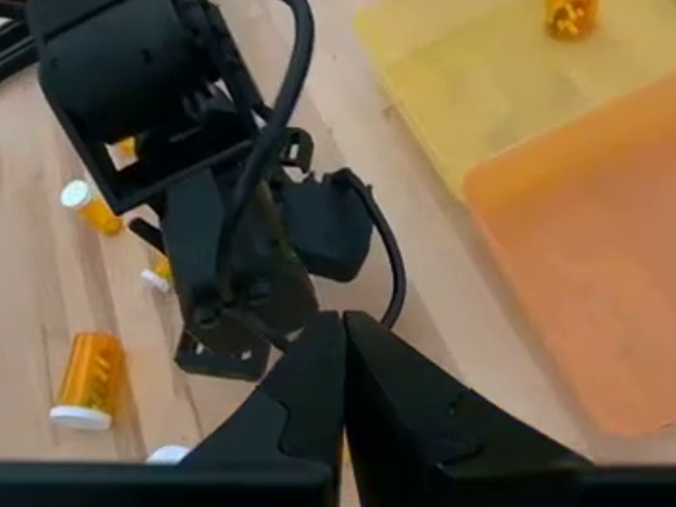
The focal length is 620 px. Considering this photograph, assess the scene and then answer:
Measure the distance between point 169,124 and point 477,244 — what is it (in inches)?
10.68

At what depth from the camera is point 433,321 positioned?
0.446 meters

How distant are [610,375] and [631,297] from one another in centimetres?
5.5

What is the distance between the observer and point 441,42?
550mm

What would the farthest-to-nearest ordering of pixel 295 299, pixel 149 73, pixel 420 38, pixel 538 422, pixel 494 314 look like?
pixel 420 38, pixel 494 314, pixel 538 422, pixel 295 299, pixel 149 73

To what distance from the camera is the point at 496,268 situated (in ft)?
1.483

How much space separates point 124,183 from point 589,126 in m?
0.310

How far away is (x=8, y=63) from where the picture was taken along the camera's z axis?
0.684 m

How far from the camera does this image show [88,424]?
45.0cm

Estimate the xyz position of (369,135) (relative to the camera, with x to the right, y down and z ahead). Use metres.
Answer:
(0.025, -0.101, 0.528)

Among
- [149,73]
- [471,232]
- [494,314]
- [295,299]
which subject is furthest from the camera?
[471,232]

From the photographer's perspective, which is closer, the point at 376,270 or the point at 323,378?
the point at 323,378

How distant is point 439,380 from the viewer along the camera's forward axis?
0.078m

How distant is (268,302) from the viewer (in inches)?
10.36

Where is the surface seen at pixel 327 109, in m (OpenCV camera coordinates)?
(-0.011, -0.131, 0.552)

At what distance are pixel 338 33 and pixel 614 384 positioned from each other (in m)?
0.388

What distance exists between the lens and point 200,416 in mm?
456

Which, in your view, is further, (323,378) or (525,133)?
(525,133)

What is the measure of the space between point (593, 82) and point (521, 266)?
0.167 meters

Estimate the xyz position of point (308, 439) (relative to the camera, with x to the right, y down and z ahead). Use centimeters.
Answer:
(-0.3, 1.9, 6.2)

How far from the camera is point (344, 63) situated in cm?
57.0

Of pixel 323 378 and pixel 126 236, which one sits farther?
pixel 126 236

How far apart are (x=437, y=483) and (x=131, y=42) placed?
0.225 meters
